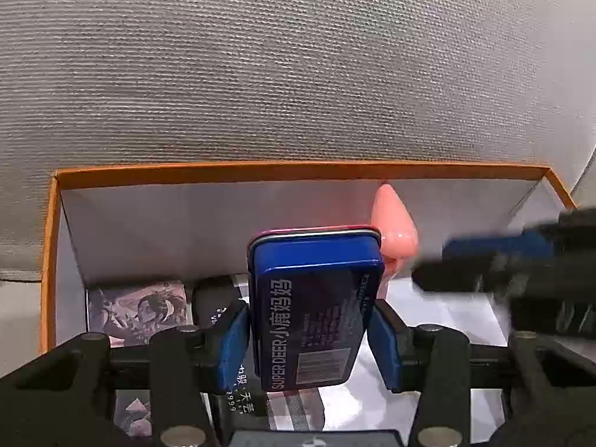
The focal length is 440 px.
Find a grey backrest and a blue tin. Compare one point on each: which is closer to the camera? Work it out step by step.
Grey backrest: pixel (253, 21), depth ≈ 20.0 cm
Blue tin: pixel (314, 310), depth ≈ 13.0 cm
Comparison: 13.0 < 20.0
Answer: blue tin
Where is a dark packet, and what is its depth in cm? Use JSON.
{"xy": [218, 293], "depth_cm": 23.1}
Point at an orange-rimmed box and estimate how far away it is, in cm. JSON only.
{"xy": [300, 168], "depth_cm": 19.2}
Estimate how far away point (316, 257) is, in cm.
12.2
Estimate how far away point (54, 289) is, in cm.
13.2
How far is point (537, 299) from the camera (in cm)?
12.6
